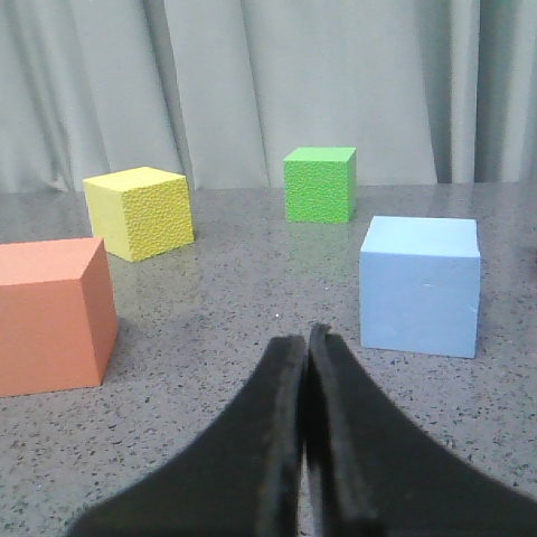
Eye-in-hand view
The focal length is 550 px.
Input: Let's figure out how wide the yellow cube at (140, 212) is.
Options: 84 millimetres | 197 millimetres | 129 millimetres
Output: 84 millimetres
Input: In the actual world, the yellow cube at (140, 212) is how far from the orange cube at (34, 314)?
Options: 395 millimetres | 268 millimetres | 583 millimetres | 182 millimetres
Output: 182 millimetres
Input: ok so the yellow cube at (140, 212) and the orange cube at (34, 314), which one is further away from the camera in this shot
Options: the yellow cube | the orange cube
Output: the yellow cube
